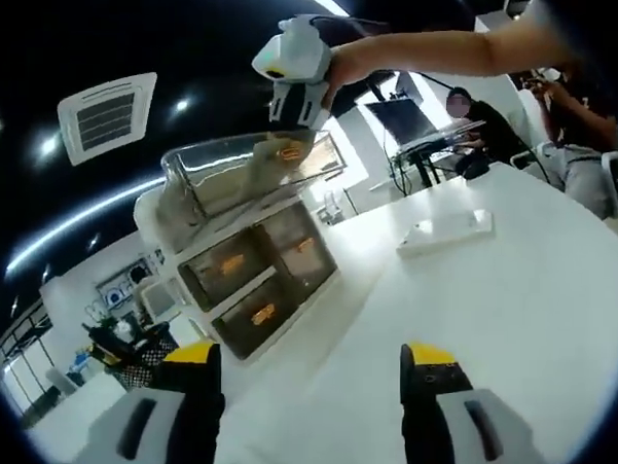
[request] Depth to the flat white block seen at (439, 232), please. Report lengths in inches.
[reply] 10.5
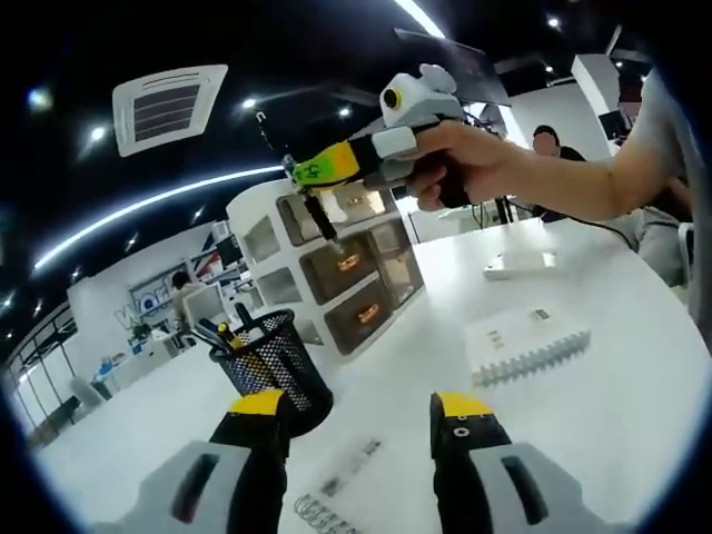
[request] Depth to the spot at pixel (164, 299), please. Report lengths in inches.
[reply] 141.1
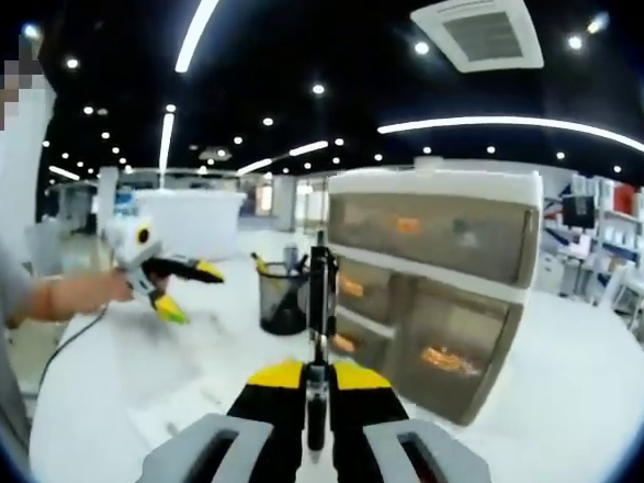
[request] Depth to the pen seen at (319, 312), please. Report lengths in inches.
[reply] 4.5
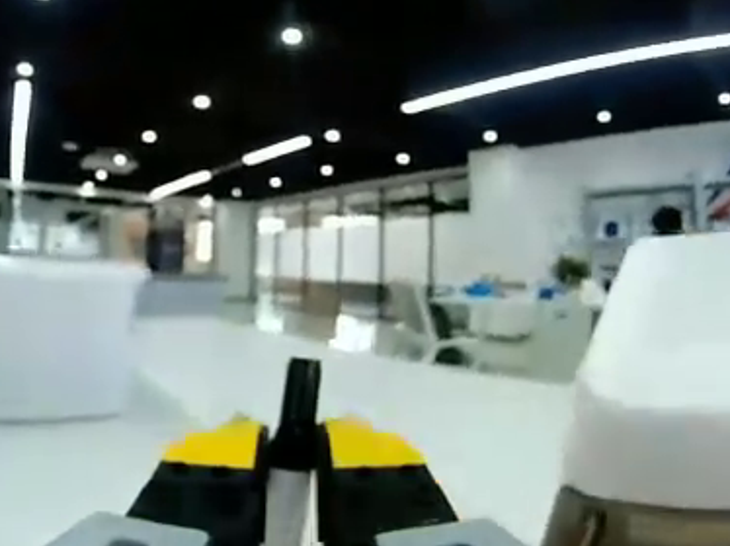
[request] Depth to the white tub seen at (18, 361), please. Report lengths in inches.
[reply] 15.8
